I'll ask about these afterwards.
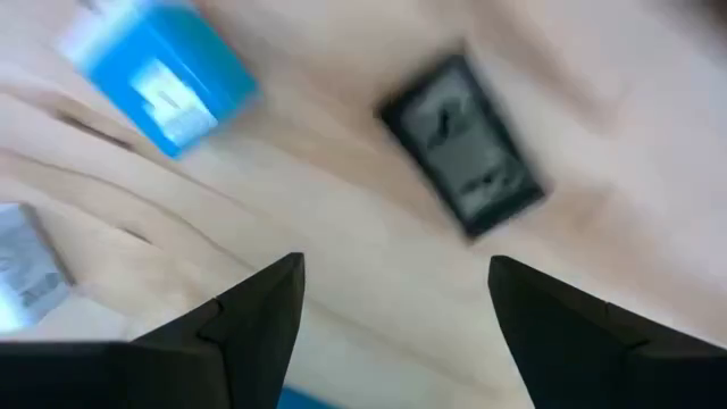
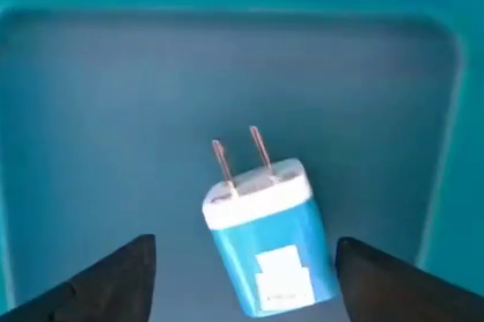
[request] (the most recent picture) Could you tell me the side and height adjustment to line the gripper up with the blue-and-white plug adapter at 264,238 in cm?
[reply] 0.3 to the right, 0.9 up
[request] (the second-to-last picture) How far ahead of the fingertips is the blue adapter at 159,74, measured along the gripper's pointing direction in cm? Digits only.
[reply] 0.6
